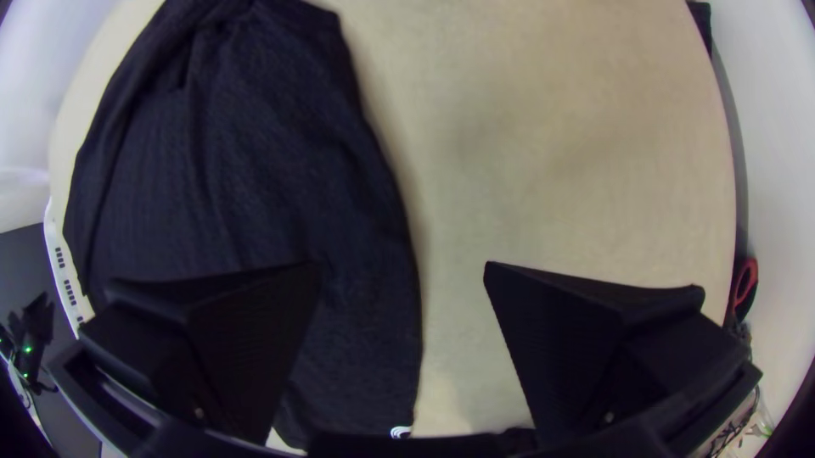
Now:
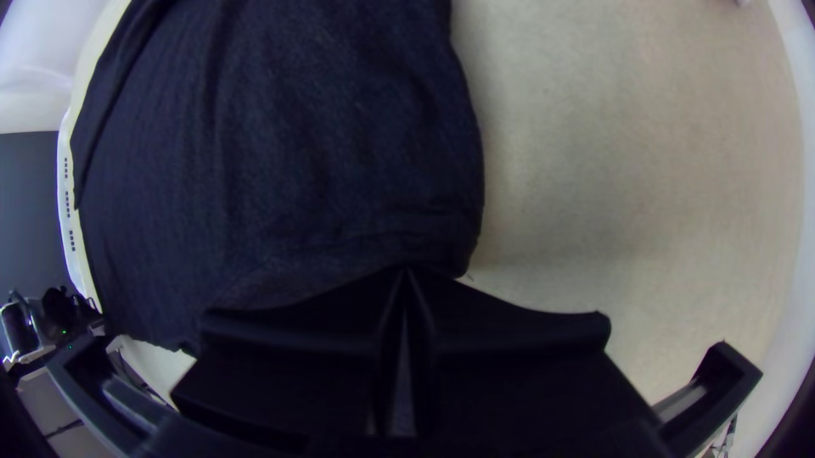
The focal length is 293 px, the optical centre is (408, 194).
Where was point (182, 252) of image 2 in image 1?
hidden
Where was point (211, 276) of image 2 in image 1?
hidden
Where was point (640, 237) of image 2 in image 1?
[536, 211]
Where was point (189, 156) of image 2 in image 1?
[197, 228]
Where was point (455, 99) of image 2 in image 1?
[373, 154]
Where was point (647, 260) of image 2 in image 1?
[549, 226]
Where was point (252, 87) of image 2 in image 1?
[235, 170]
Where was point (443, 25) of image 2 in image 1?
[355, 101]
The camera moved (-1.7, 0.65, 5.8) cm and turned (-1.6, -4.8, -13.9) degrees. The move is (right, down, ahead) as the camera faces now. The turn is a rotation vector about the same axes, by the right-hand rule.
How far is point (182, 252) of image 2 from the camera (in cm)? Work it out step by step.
Same point in image 1: hidden, so can't triangulate
Depth by eye ≈ 15.6 cm
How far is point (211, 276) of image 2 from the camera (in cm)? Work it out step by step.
Same point in image 1: hidden, so can't triangulate
Depth by eye ≈ 14.8 cm
